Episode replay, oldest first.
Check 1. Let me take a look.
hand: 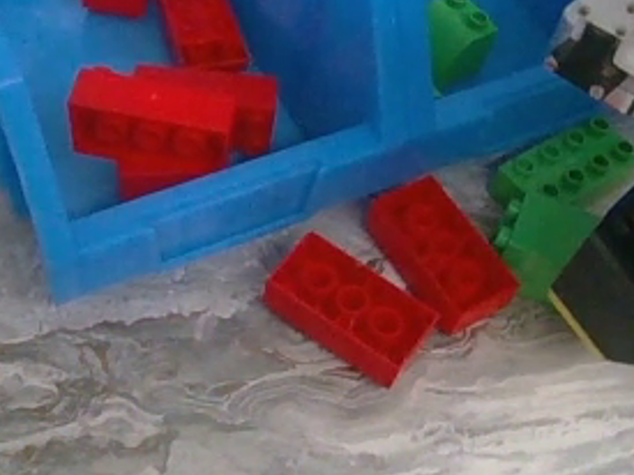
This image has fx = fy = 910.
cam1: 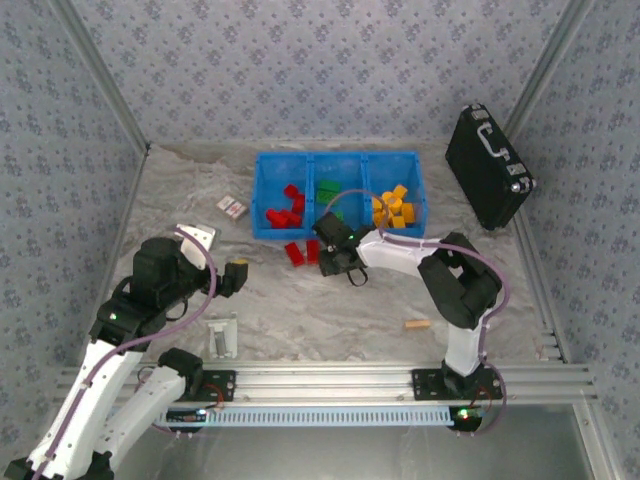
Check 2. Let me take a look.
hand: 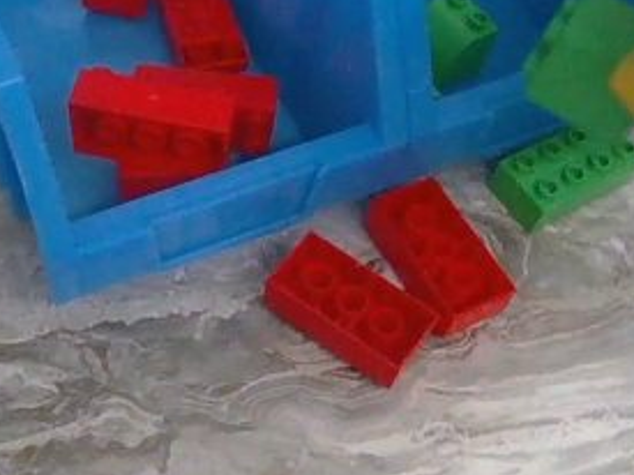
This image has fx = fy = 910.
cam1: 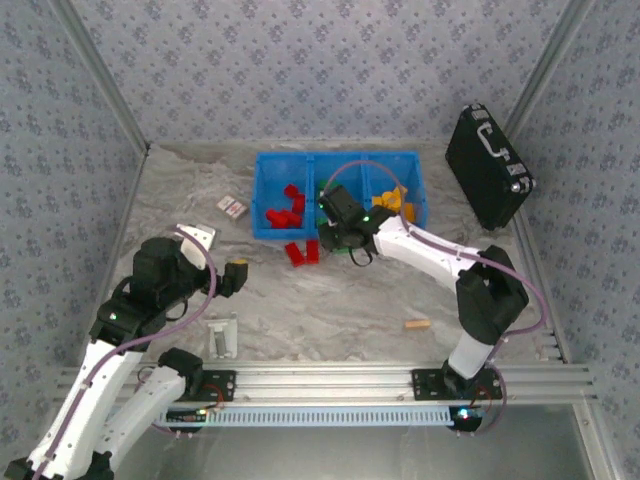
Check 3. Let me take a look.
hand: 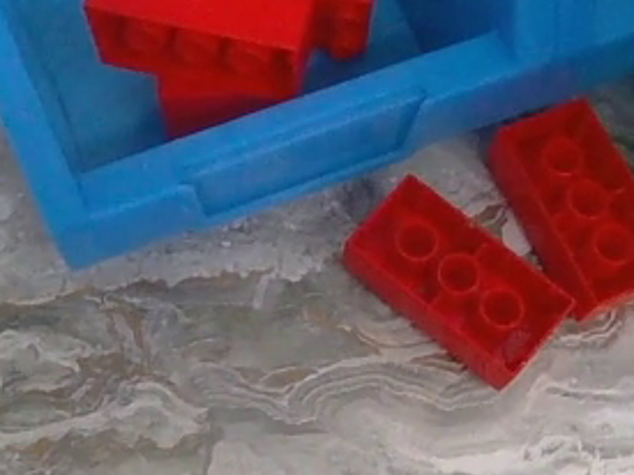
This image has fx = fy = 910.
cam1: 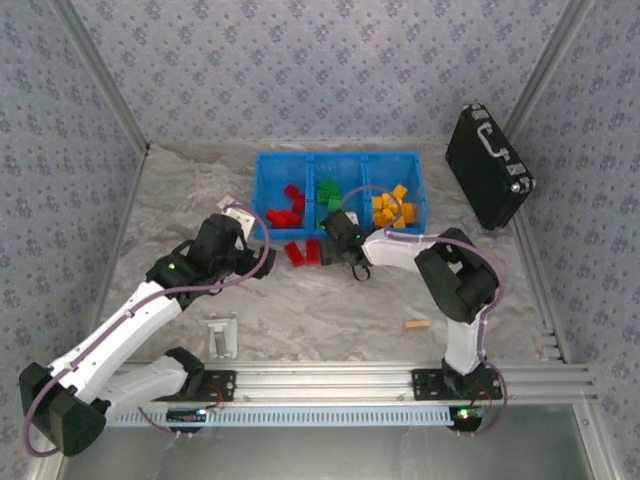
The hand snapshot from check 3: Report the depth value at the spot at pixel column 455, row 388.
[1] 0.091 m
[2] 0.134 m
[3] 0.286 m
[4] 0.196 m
[3] 0.286 m
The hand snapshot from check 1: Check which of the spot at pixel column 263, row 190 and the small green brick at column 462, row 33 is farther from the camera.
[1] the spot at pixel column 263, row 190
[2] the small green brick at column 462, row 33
[2] the small green brick at column 462, row 33
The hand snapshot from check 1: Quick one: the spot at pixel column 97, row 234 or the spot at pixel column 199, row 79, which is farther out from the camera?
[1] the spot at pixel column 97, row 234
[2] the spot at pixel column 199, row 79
[2] the spot at pixel column 199, row 79
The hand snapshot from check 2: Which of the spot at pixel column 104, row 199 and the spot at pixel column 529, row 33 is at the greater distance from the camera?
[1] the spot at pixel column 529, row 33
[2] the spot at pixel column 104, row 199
[1] the spot at pixel column 529, row 33
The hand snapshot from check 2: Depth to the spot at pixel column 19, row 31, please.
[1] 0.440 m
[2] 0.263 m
[1] 0.440 m
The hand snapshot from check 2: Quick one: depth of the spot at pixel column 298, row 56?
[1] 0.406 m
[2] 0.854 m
[1] 0.406 m
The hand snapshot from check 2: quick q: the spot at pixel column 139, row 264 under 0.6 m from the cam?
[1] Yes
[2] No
[1] Yes
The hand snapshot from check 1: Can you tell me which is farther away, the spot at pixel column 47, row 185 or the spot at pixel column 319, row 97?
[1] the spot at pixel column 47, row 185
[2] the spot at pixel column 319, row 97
[2] the spot at pixel column 319, row 97
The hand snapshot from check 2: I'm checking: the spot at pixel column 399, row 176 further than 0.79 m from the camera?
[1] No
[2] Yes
[1] No
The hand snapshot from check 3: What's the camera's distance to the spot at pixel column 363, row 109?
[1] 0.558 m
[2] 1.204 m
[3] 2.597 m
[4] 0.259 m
[4] 0.259 m
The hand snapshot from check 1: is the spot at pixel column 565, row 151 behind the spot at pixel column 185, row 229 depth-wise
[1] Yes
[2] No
[1] Yes
